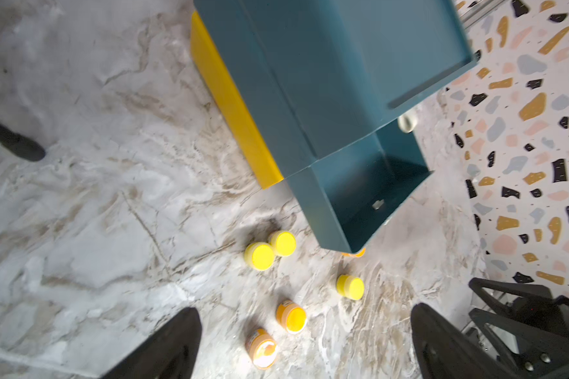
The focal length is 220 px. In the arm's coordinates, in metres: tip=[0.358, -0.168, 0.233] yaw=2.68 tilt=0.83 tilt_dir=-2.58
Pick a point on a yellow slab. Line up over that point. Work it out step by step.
Yellow slab: pixel (233, 104)
Going straight down, the gripper lands at: (221, 269)
Error right in the image ≈ -0.010 m (measured in the arm's xy plane; from this camera angle, the point appears right of the landing spot)
Error up in the image ≈ 0.186 m
Image right, in the arm's axes = (cos(yaw), sin(yaw)) = (cos(2.68), sin(2.68)) = (-0.895, 0.445)
Image up, in the arm's axes = (-sin(yaw), cos(yaw)) = (-0.445, -0.895)
Move = error right * image right + error up * image up = -0.010 * (-0.895, 0.445) + 0.186 * (-0.445, -0.895) = (-0.074, -0.171) m
Target = tip + move = (0.358, -0.168) + (-0.074, -0.171) = (0.284, -0.339) m
Distance to move = sqrt((-0.074)^2 + (-0.171)^2) = 0.186 m
Lined up before the move (within 0.02 m)? 0.186 >= 0.02, so no
